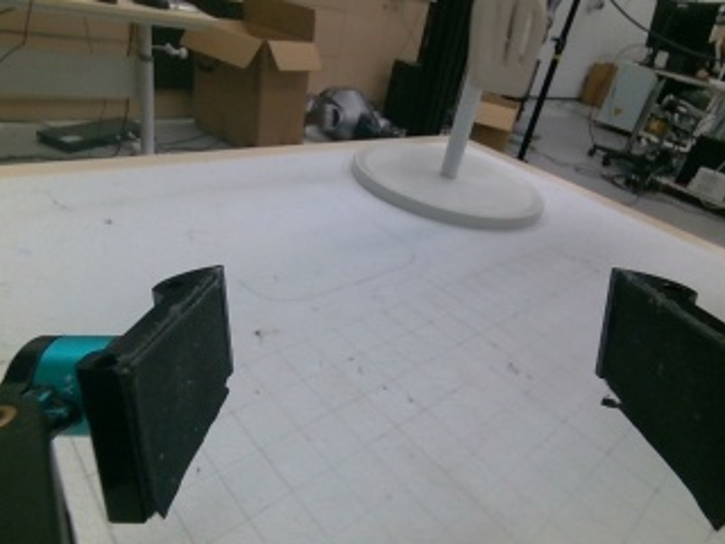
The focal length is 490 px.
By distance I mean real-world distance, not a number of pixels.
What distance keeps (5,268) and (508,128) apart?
8.192 ft

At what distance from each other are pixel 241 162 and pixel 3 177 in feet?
0.633

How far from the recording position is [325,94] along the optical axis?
2.647 m

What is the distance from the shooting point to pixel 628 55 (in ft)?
13.004

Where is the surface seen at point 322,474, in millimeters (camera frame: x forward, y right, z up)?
(202, -16, -83)

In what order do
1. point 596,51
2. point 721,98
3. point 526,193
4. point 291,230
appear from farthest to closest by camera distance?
1. point 596,51
2. point 721,98
3. point 526,193
4. point 291,230

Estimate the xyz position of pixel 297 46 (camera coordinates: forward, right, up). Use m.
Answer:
(2.207, -0.289, 1.013)

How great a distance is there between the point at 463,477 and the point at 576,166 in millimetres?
3357

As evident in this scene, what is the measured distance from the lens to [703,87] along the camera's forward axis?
3279 mm

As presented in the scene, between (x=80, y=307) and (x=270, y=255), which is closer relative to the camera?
(x=80, y=307)

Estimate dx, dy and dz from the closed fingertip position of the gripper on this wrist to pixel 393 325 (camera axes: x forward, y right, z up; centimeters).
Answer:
(18.6, 0.8, -2.5)

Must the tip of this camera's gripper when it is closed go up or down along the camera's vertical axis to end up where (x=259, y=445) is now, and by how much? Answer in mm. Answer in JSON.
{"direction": "down", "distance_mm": 66}

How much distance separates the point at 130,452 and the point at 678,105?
421.1cm

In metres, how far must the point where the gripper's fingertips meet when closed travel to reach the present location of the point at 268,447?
0.126

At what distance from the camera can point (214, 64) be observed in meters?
2.357

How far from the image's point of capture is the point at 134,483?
0.067 meters

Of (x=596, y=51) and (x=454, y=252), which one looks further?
(x=596, y=51)

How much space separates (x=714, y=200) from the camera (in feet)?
9.584

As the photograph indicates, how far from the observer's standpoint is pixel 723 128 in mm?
3125

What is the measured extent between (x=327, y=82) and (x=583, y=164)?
69.54 inches

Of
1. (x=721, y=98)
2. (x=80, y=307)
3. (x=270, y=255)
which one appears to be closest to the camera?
(x=80, y=307)

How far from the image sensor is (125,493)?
0.220 ft

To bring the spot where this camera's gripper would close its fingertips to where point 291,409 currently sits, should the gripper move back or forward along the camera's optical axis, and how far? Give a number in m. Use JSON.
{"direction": "forward", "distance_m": 0.115}

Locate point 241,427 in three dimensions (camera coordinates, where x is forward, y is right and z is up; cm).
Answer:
(21.4, -5.3, -6.8)

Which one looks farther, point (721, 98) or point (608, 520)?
point (721, 98)

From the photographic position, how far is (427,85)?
2.303 metres

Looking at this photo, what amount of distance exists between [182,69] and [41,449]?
2.757 meters
